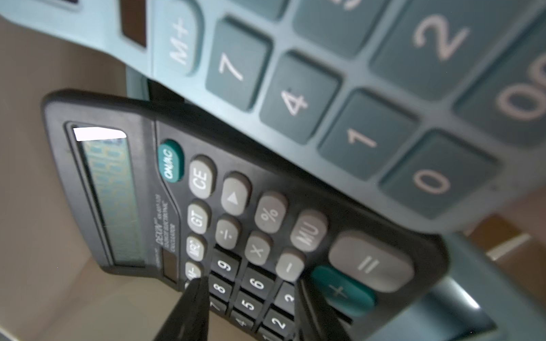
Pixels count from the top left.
The surface at column 180, row 183 appears at a camera distance of nine centimetres.
Seen from the camera, the surface at column 341, row 39 lies at a depth of five centimetres.
The distance between the lens and the surface at column 14, row 128 is nine centimetres.
The range from the camera to the surface at column 11, row 242 is ten centimetres.
